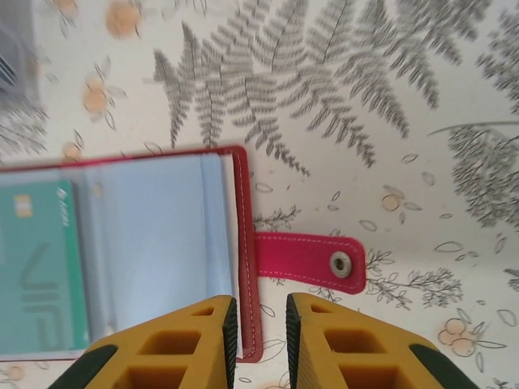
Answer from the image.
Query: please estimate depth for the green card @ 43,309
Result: Around 6.5 inches.
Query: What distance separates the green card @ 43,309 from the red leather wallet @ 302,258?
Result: Around 5.4 inches.
